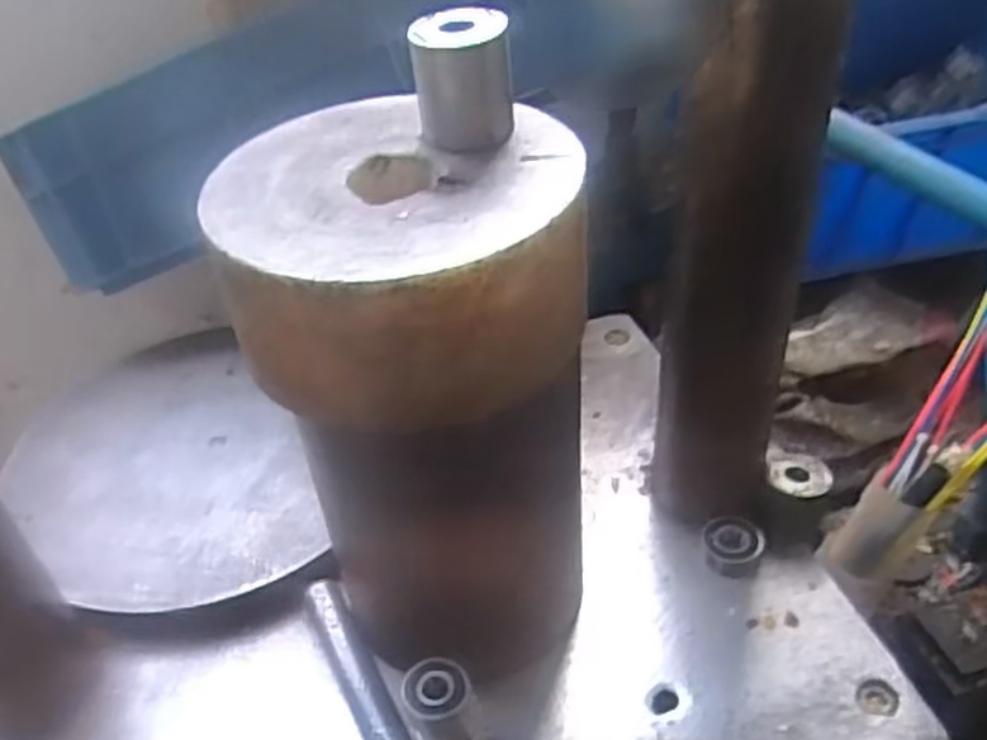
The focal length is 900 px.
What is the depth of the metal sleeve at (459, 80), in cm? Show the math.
Edge pixels: (459, 7), (459, 154)
Physical span ≈ 5.7 cm
Span in pixels = 154 - 7 = 147 px
Depth = focal length · physical span / span in pixels = 900 · 5.7 / 147 = 34.9 cm
